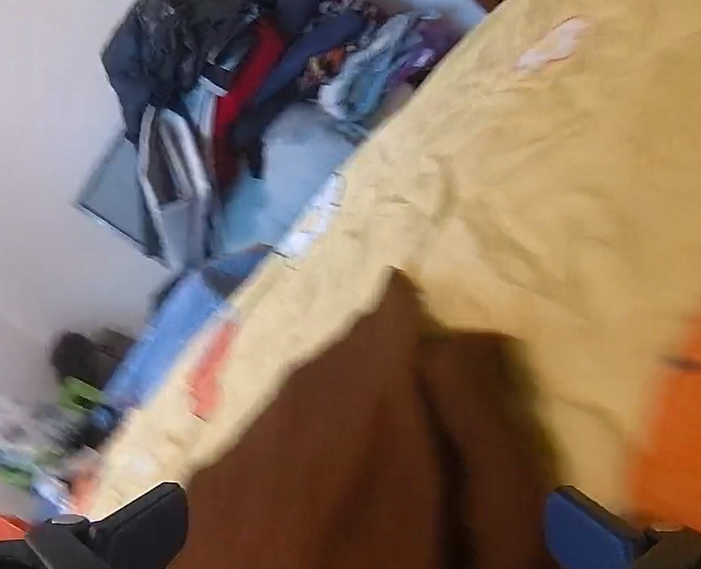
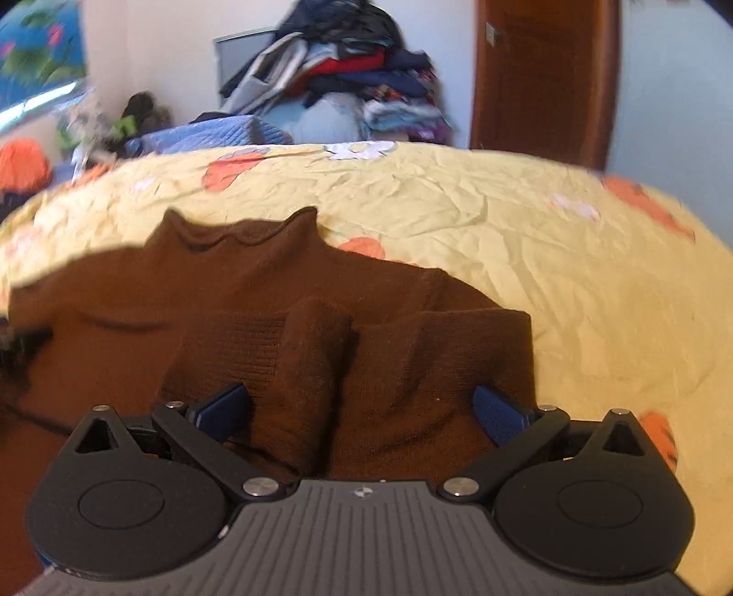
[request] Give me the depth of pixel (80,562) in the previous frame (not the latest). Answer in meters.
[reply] 0.07 m
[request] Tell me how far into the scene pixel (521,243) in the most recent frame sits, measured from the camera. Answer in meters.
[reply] 0.25 m
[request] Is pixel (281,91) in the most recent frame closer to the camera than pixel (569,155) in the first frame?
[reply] no
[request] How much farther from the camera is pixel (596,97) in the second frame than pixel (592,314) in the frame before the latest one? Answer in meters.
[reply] 1.38 m
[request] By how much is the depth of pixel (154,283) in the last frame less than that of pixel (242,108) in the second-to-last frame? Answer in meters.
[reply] 1.62 m
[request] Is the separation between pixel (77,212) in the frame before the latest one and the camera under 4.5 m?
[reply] yes
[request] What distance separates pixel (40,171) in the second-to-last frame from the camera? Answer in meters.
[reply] 2.44 m
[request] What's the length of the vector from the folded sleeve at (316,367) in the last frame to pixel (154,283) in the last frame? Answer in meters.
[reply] 0.17 m
